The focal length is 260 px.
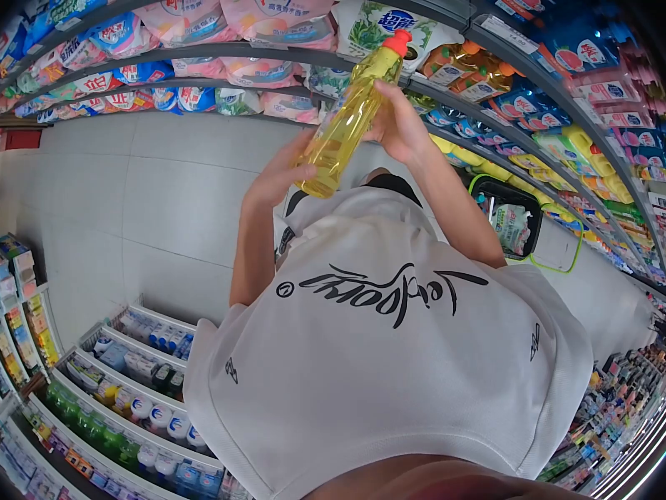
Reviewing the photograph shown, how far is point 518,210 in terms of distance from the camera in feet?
3.755

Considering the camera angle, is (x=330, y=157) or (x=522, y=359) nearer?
(x=522, y=359)

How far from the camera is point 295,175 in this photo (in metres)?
0.302

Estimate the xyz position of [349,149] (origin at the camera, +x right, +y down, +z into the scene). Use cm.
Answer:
(2.1, -12.7, 30.6)

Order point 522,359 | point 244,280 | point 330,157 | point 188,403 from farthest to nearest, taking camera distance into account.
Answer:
point 244,280 → point 330,157 → point 188,403 → point 522,359

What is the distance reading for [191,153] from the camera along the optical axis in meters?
1.385

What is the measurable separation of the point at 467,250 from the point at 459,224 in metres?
0.047

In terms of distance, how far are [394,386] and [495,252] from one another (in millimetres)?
316

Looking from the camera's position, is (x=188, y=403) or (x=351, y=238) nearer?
(x=188, y=403)

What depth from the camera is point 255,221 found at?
1.236ft

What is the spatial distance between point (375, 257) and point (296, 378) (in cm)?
17.1

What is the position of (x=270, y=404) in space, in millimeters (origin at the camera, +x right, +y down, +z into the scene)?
(-46, 115, 161)

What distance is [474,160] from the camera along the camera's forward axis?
1.097m

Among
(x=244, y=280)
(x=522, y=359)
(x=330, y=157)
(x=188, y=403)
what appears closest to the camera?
(x=522, y=359)

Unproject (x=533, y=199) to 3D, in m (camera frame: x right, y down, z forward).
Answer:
(1.090, -0.281, 1.053)

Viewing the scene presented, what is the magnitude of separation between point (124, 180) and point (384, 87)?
194.3cm

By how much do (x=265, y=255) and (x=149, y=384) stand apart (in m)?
1.340

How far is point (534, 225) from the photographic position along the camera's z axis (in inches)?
43.25

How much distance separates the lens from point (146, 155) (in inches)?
52.82

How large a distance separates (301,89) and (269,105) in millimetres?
315

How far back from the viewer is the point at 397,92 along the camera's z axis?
26.0cm

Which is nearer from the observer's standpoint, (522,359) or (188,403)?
(522,359)

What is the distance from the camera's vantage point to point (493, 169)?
1090 mm
